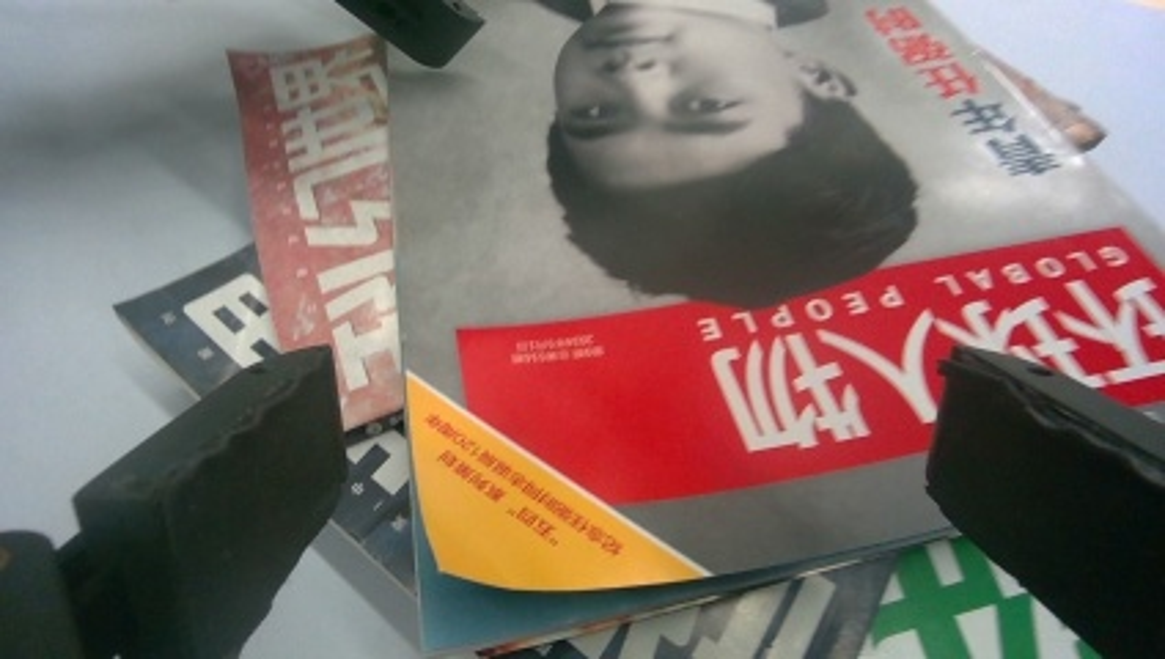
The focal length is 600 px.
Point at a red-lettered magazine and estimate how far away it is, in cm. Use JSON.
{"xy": [314, 207], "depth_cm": 17.5}
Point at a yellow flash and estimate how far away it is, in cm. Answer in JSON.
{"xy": [526, 512], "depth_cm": 11.2}
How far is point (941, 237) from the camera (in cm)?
16.3
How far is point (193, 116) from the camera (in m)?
0.244
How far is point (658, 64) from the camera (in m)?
0.210
